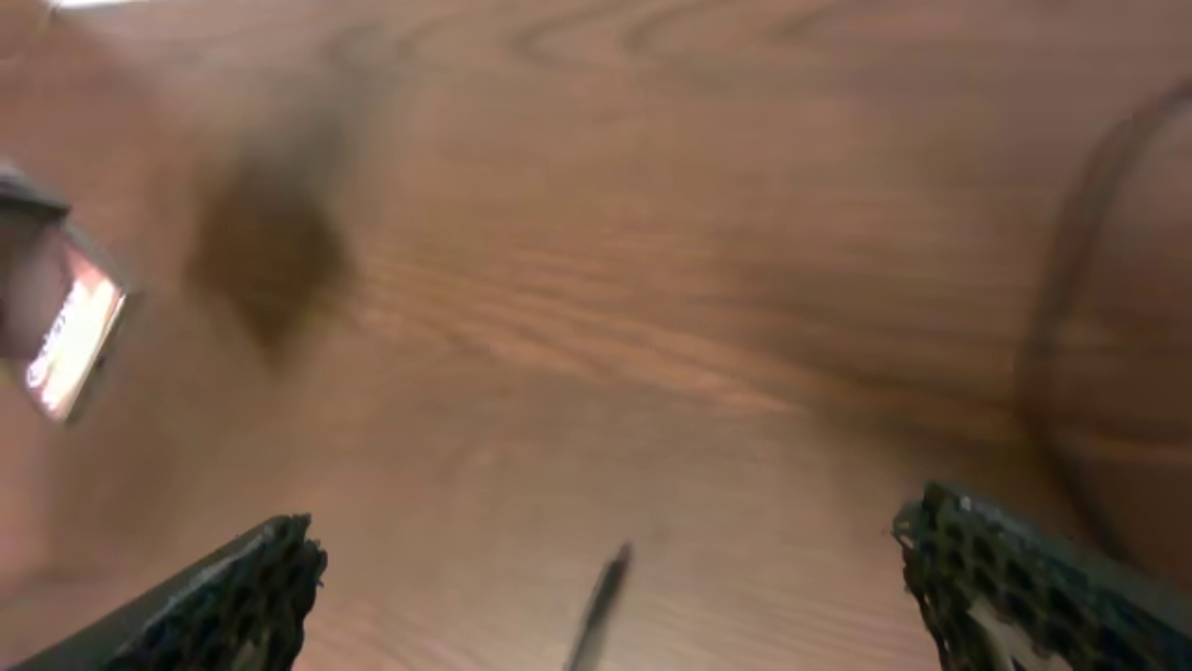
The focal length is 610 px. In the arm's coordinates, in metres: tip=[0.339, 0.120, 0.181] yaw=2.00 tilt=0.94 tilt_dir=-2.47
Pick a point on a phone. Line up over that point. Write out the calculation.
Phone: pixel (71, 273)
Going straight down, the gripper lands at: (725, 610)
Offset right in the picture: about -0.286 m
Offset up in the picture: about 0.143 m
Picture right, in the arm's axes = (cos(yaw), sin(yaw)) = (cos(2.00), sin(2.00)) = (-0.416, 0.909)
Picture up, in the arm's axes = (-sin(yaw), cos(yaw)) = (-0.909, -0.416)
Move = offset right * picture right + offset up * picture up = -0.286 * (-0.416, 0.909) + 0.143 * (-0.909, -0.416) = (-0.011, -0.319) m
Target = tip + move = (0.339, 0.120) + (-0.011, -0.319) = (0.328, -0.199) m
Length of the move = sqrt((-0.011)^2 + (-0.319)^2) = 0.319 m
Lined up before the move (within 0.02 m)? 0.319 >= 0.02, so no
